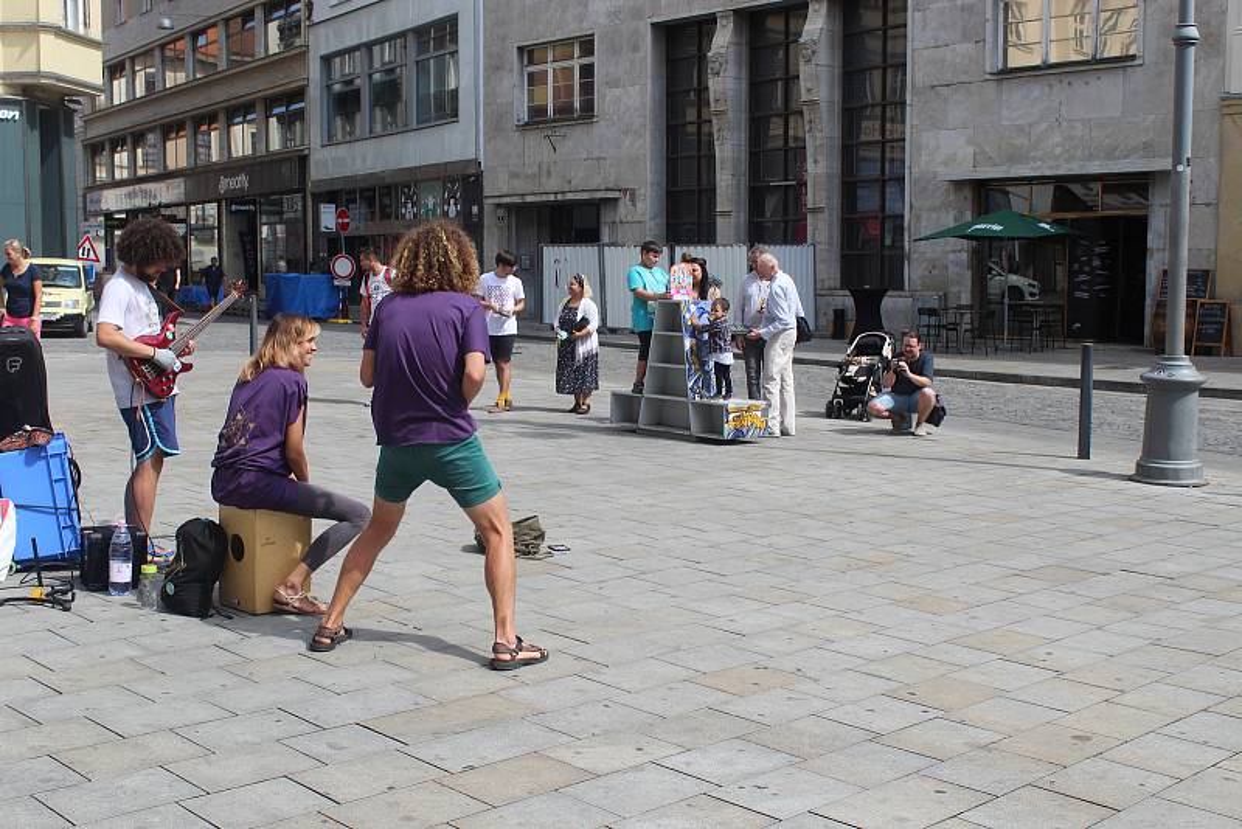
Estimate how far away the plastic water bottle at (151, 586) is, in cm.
708.2
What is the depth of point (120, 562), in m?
7.26
